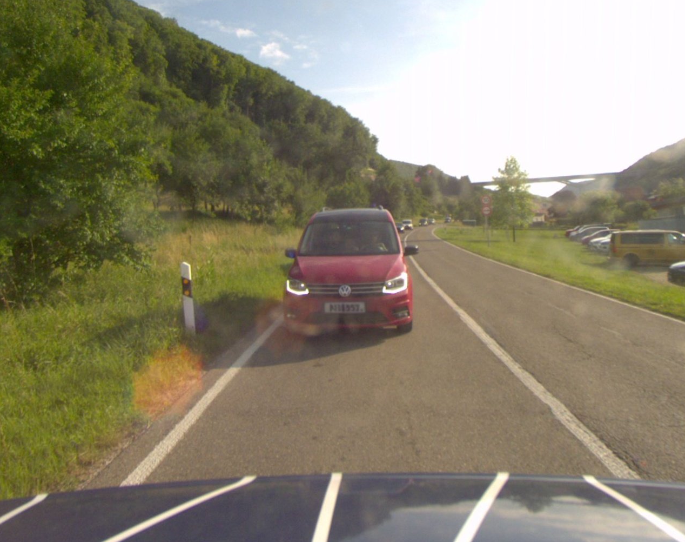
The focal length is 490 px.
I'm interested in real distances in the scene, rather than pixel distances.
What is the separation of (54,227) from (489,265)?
13741 mm

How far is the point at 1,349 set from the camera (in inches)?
250

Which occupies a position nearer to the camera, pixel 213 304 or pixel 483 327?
pixel 483 327

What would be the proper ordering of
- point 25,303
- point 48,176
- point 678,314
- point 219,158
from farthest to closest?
point 219,158, point 48,176, point 25,303, point 678,314

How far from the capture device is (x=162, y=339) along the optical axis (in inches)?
240

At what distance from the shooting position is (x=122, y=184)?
370 inches

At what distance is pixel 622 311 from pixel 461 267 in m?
8.54

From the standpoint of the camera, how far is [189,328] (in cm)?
676

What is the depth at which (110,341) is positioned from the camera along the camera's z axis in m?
7.02

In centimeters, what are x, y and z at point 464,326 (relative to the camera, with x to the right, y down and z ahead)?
(188, 83, 771)

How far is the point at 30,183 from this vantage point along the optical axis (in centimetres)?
870

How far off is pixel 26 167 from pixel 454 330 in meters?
8.59

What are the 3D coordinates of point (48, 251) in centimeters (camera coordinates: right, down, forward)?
(-555, -39, 922)

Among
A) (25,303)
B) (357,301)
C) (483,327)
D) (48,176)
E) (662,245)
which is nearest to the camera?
(357,301)

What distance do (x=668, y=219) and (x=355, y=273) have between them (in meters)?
80.1

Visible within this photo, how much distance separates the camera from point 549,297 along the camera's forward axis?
1050 centimetres

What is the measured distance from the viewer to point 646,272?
82.3 feet

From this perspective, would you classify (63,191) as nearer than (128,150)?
Yes

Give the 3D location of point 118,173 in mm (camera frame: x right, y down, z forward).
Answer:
(-4510, -1954, 9696)

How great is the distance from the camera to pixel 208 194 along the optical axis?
33522 mm

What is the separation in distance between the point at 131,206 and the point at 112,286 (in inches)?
86.7

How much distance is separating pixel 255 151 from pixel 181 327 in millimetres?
31525

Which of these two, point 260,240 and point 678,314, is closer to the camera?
point 678,314
